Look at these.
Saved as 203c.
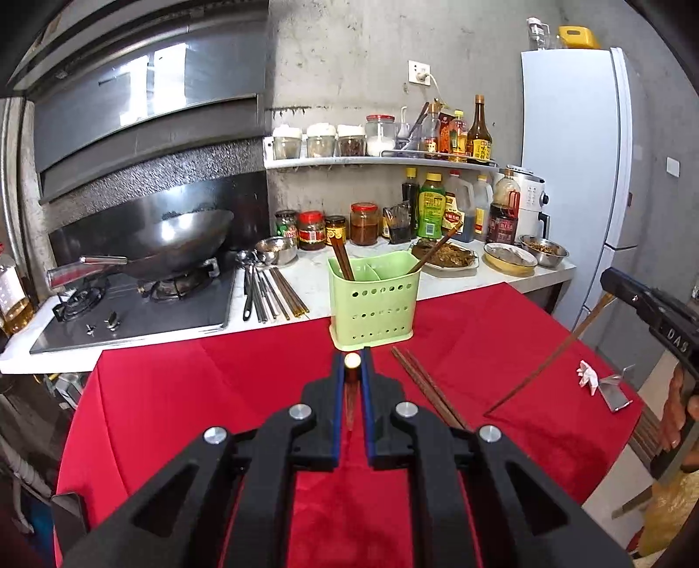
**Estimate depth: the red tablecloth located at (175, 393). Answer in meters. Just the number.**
0.34

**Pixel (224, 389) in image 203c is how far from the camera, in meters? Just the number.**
0.36

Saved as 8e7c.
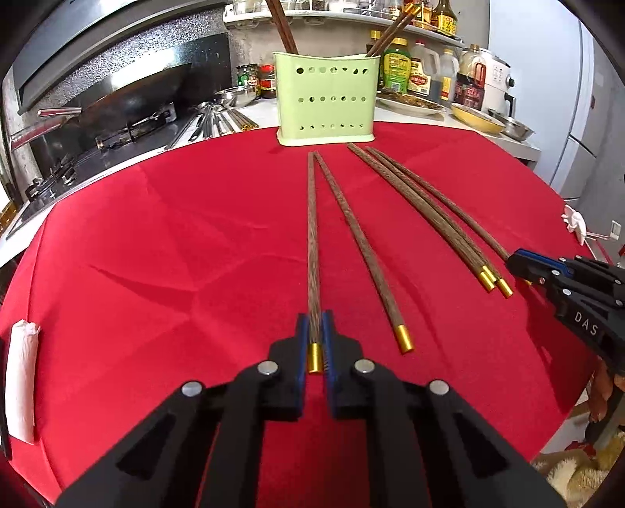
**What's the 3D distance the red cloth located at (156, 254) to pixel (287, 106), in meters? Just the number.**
0.24

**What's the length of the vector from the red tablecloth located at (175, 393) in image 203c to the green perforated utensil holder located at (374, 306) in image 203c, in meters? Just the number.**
0.35

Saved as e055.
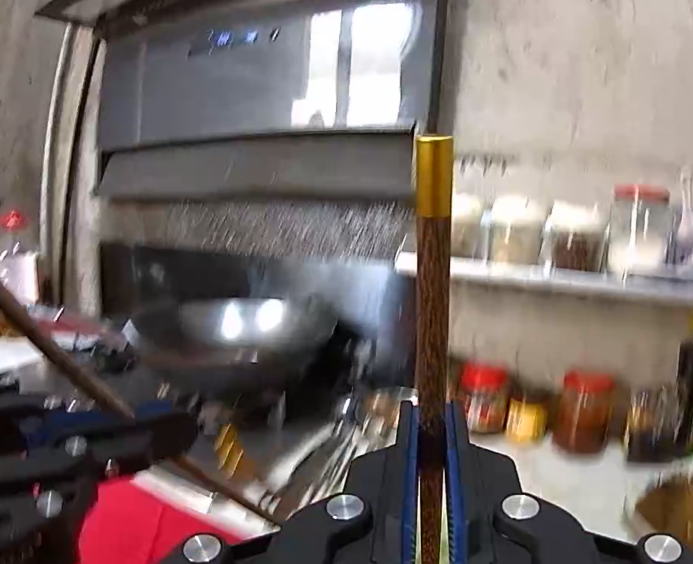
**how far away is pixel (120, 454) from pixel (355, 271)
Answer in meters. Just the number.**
0.74

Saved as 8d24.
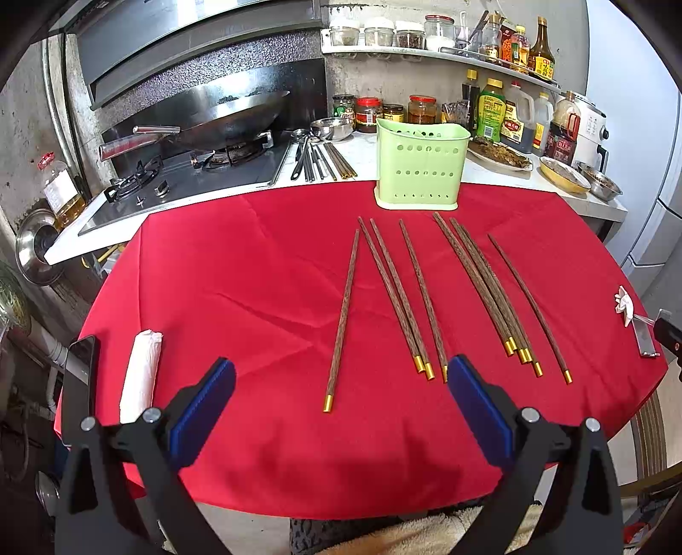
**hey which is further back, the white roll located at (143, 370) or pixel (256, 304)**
pixel (256, 304)

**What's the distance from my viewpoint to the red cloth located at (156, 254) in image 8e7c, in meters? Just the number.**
0.17

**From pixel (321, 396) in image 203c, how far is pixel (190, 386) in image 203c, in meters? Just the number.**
0.38

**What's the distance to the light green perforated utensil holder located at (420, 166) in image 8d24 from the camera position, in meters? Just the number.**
0.35

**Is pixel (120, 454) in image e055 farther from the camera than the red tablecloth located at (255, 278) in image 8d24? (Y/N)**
N

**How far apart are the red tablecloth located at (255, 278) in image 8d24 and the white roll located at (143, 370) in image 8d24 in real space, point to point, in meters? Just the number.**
0.18

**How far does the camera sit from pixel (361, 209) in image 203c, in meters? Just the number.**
0.82

